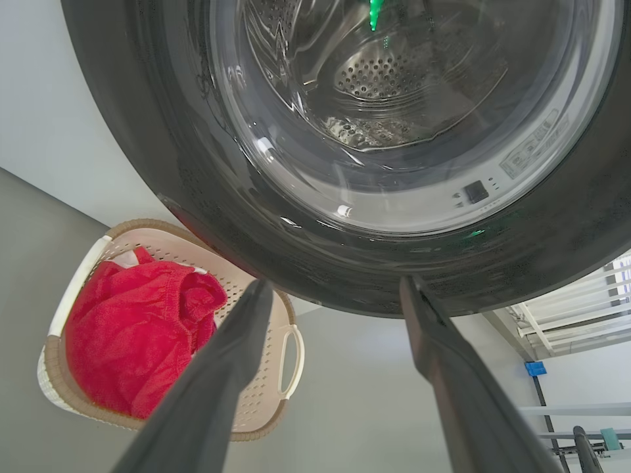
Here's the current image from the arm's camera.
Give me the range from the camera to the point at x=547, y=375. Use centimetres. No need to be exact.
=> 170
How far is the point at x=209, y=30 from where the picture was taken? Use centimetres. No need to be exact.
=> 24
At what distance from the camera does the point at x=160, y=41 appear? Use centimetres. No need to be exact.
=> 23
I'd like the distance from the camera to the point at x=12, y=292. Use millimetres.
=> 353
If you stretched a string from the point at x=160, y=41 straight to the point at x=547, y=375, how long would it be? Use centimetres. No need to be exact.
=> 224
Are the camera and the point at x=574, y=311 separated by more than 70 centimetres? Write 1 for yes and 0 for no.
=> 1
